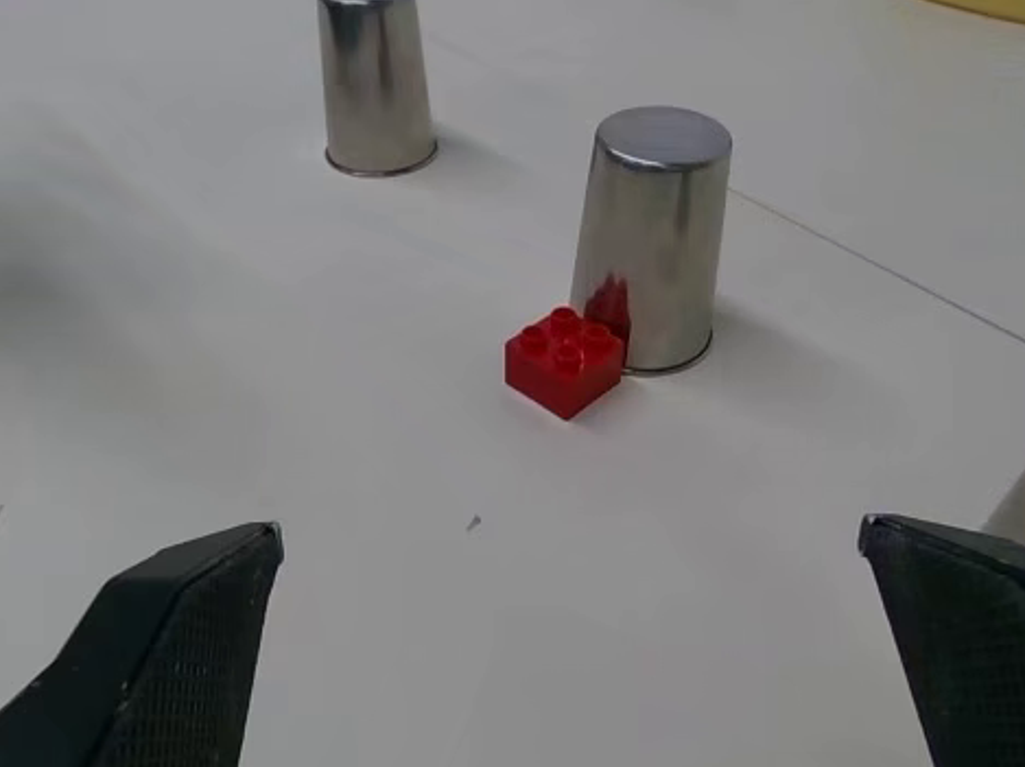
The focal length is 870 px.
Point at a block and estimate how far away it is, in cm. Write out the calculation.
Location: (564, 361)
Edges: (525, 392), (605, 327)
Apparent span = √((605 − 525)² + (392 − 327)²) = 103 px
Actual span ≈ 3.5 cm
Distance from the camera = focal length × actual span / apparent span = 870 × 3.5 / 103 = 29.6 cm
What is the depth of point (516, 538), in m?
0.254
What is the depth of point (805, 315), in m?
0.329
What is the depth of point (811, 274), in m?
0.350
